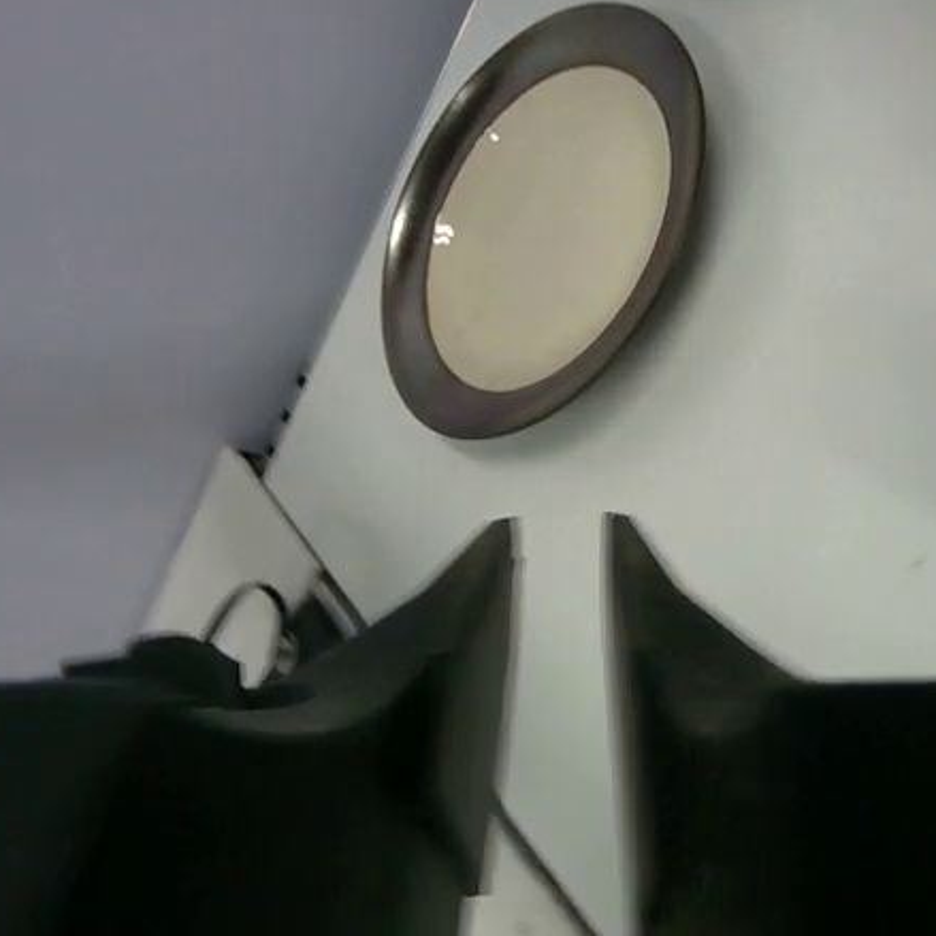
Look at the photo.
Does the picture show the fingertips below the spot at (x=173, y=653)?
no
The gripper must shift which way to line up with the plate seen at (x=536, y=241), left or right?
left
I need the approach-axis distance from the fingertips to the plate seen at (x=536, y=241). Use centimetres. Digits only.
27.7
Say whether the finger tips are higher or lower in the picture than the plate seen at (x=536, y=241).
lower
